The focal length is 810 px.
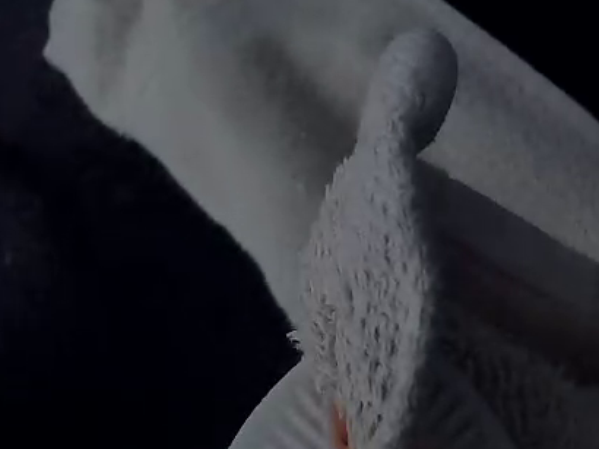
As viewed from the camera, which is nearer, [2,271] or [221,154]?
[221,154]

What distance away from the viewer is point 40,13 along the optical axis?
1.270ft

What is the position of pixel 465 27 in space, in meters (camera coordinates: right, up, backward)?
(0.049, 0.059, -0.232)

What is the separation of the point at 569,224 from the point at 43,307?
0.740 ft

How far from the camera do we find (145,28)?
0.891 ft

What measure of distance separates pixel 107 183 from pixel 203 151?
79mm

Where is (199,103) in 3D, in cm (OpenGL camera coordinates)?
(-3.3, 3.9, -25.8)

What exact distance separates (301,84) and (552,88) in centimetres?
7.9

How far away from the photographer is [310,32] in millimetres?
257

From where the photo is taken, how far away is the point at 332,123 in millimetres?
242

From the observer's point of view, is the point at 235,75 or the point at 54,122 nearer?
the point at 235,75

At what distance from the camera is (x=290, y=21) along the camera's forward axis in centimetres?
26.0

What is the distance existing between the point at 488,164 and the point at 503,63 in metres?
0.031

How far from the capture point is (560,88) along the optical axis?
215mm

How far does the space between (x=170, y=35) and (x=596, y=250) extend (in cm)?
15.6

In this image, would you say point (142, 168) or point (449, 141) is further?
point (142, 168)

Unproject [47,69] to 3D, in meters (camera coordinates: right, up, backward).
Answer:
(-0.124, 0.075, -0.369)

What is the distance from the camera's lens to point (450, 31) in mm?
234

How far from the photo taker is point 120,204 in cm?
31.4

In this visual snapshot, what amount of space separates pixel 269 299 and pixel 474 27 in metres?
0.107

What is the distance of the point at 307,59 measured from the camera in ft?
0.829
